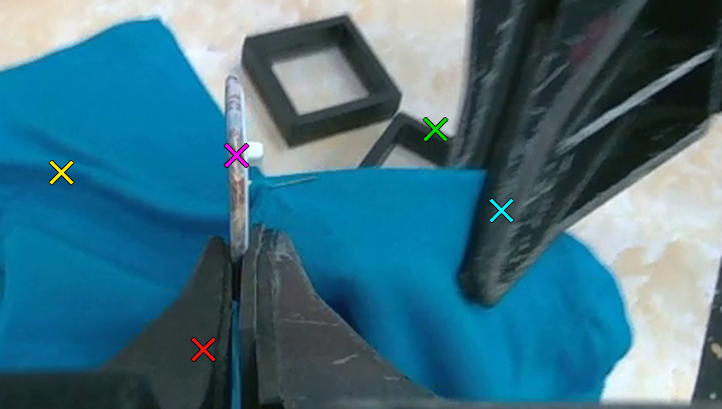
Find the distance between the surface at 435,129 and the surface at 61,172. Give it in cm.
20.0 cm.
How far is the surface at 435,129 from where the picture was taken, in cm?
41.9 cm.
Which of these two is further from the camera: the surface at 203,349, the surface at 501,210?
The surface at 501,210.
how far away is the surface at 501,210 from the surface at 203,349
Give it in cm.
9.3 cm.
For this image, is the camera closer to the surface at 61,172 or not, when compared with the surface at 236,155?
Nope.
